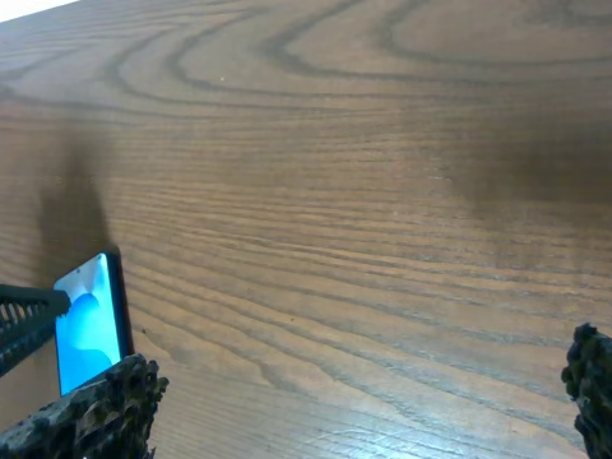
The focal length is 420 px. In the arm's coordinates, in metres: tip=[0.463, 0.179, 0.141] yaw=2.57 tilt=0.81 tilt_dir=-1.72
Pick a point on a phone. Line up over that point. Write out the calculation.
Phone: at (92, 330)
Where the gripper would land: (452, 364)
Gap right in the image ≈ -0.282 m
Gap up in the image ≈ 0.018 m
Image right, in the arm's axes = (cos(yaw), sin(yaw)) = (cos(2.57), sin(2.57)) = (-0.841, 0.541)
Image up, in the arm's axes = (-sin(yaw), cos(yaw)) = (-0.541, -0.841)
Move = gap right * image right + gap up * image up = -0.282 * (-0.841, 0.541) + 0.018 * (-0.541, -0.841) = (0.227, -0.168) m
Target = tip + move = (0.463, 0.179) + (0.227, -0.168) = (0.690, 0.011) m
Length of the move = sqrt(0.227^2 + (-0.168)^2) = 0.282 m
Already lined up (within 0.02 m)? 0.282 >= 0.02, so no
